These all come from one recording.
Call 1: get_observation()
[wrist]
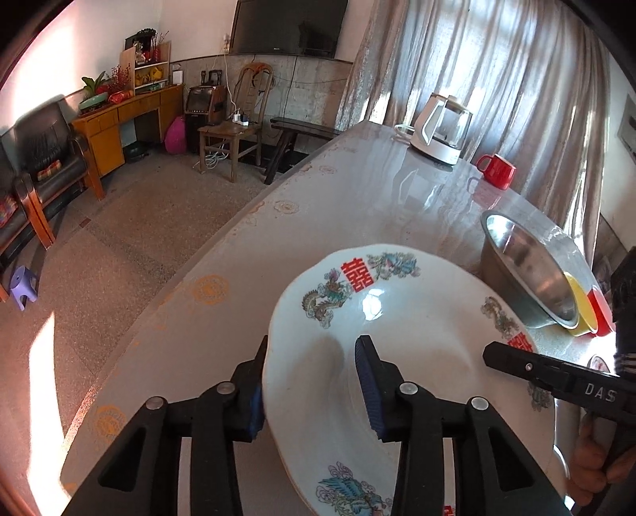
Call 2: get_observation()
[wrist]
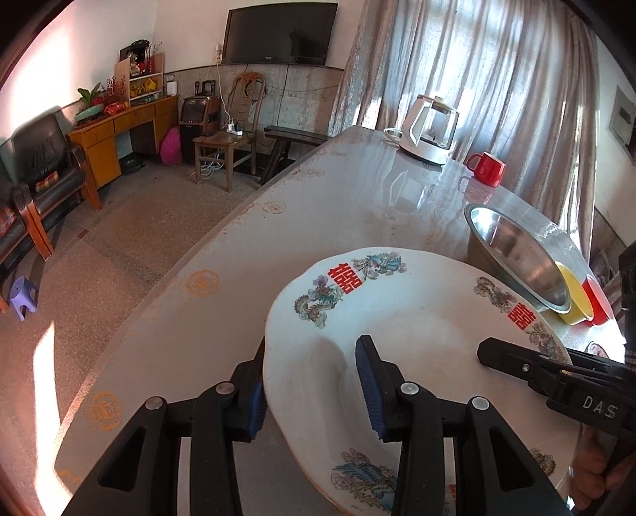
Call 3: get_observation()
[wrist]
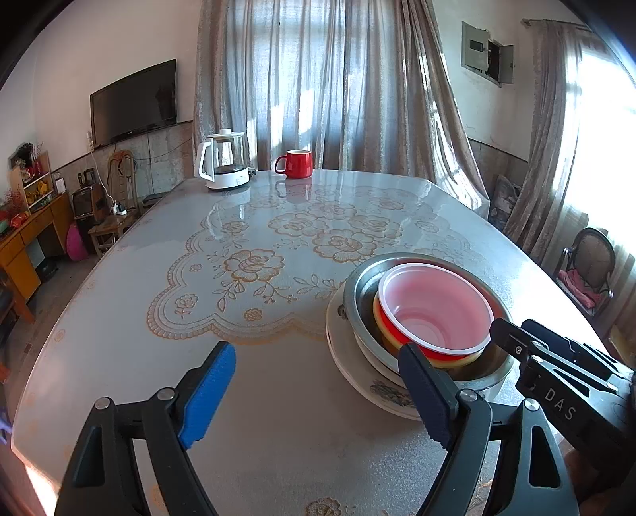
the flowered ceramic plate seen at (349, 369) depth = 0.182 m
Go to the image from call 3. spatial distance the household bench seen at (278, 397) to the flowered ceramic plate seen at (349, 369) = 0.073 m
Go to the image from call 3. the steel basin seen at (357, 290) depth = 0.215 m
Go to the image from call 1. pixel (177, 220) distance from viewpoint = 1.346 m
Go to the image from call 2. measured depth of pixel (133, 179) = 1.754 m
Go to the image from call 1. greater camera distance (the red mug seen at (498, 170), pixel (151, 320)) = the red mug seen at (498, 170)
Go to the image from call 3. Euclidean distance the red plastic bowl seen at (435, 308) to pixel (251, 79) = 1.925 m
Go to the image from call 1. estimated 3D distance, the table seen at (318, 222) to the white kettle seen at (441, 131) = 0.475 m
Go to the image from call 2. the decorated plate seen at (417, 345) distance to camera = 0.145 m
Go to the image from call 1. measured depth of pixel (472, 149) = 1.321 m
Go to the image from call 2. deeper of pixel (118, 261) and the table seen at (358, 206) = pixel (118, 261)
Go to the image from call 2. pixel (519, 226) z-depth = 0.244 m
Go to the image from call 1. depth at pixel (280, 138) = 1.664 m
